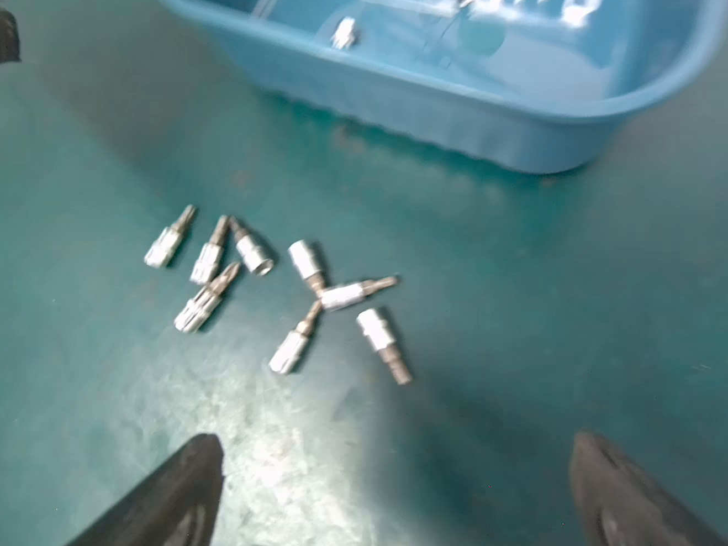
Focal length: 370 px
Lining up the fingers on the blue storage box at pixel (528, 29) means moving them 79 mm right and 98 mm up.
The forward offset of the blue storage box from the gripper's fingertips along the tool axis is 193 mm.
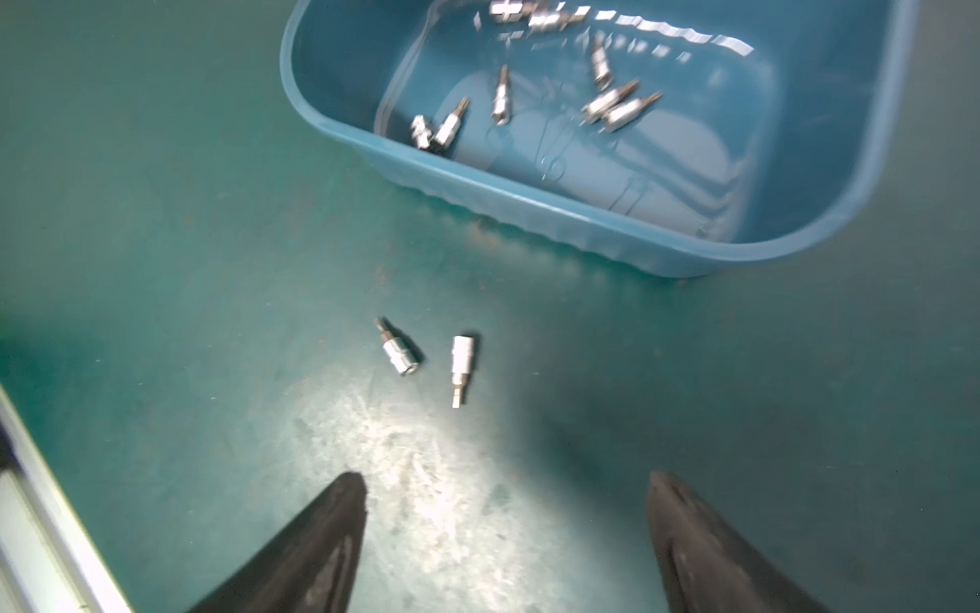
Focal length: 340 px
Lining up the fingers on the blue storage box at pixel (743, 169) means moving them 132 mm right and 64 mm up.
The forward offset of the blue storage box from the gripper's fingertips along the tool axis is 142 mm.
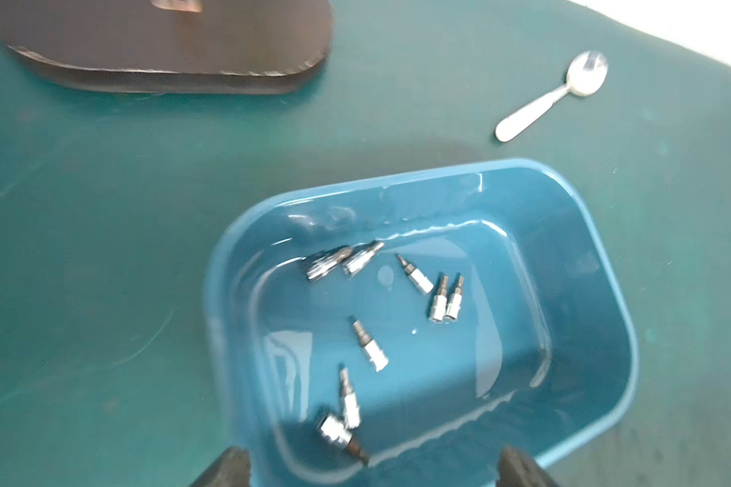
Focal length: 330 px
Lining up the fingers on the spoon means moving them 228 mm right and 122 mm up.
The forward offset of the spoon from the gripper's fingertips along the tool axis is 348 mm.
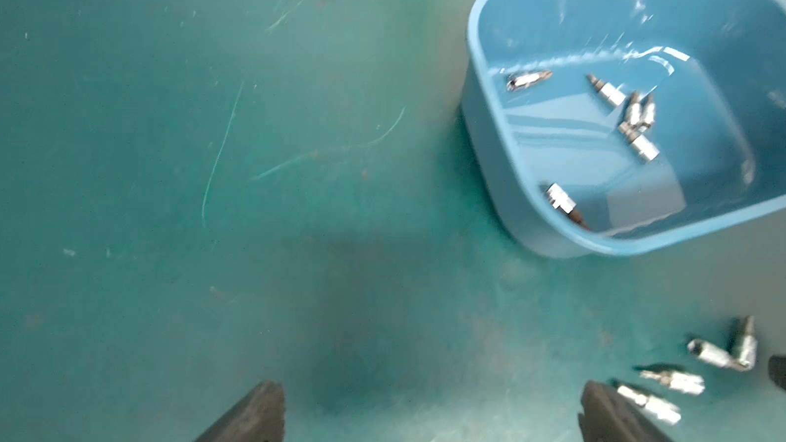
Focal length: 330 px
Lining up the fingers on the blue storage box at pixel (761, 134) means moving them 246 mm right and 28 mm up.
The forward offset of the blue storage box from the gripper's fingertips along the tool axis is 186 mm.
